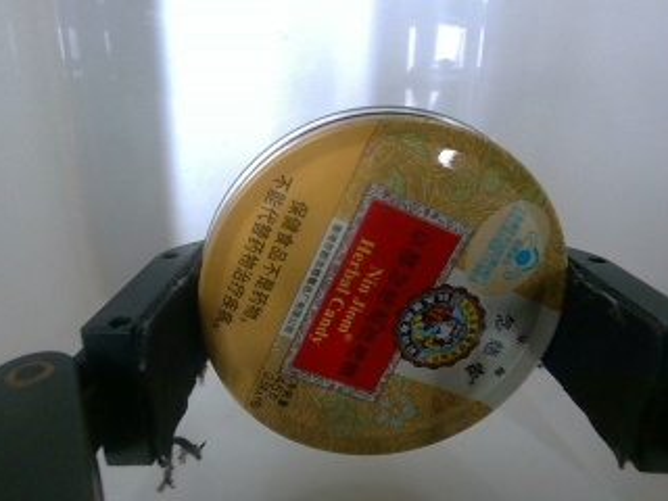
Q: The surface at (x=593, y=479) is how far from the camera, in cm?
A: around 25.7 cm
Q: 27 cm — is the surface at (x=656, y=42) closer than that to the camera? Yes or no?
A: yes
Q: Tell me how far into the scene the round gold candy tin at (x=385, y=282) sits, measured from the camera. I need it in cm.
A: around 7.9 cm
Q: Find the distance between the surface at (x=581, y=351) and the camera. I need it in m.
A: around 0.086 m
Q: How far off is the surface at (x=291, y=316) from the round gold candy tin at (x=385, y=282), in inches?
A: around 0.7 in
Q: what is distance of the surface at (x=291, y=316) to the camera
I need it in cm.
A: around 8.1 cm
